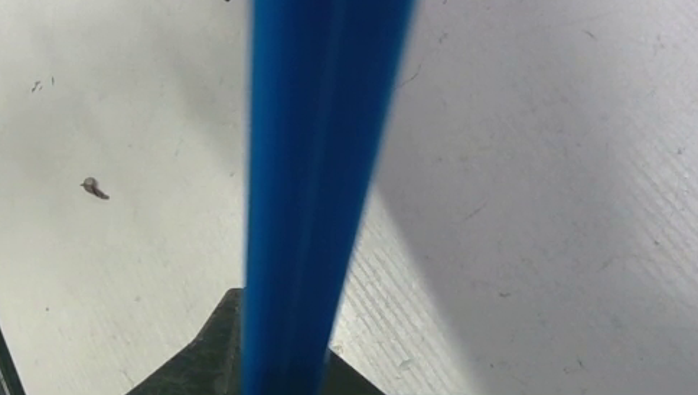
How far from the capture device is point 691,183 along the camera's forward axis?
0.245 m

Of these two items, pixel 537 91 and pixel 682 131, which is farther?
pixel 537 91

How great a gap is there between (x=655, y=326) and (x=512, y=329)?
5.0 centimetres

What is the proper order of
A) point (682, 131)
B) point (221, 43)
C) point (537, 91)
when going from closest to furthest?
point (682, 131) → point (537, 91) → point (221, 43)

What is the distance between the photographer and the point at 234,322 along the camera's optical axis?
118 mm

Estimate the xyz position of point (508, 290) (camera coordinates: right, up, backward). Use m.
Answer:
(0.064, -0.038, -0.263)

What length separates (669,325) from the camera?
0.787 feet

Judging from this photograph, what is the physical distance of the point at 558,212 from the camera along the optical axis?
0.260 m

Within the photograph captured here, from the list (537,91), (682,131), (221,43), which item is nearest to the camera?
(682,131)

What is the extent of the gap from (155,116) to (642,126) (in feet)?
0.793

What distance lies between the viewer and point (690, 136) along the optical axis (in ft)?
0.812

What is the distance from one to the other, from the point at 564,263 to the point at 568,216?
18 millimetres

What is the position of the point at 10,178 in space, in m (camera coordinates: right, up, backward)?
(-0.225, 0.013, -0.392)

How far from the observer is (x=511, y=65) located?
0.277 metres

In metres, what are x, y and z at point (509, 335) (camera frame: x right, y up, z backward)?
(0.064, -0.056, -0.260)

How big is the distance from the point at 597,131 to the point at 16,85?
354 millimetres

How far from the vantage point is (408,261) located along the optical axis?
281 millimetres

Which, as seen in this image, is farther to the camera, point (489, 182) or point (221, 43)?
point (221, 43)

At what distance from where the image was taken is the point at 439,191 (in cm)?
28.1

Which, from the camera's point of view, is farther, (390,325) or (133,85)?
(133,85)

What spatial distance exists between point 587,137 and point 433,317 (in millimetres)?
95

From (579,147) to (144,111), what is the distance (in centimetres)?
22.9

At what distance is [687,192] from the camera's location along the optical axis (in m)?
0.245
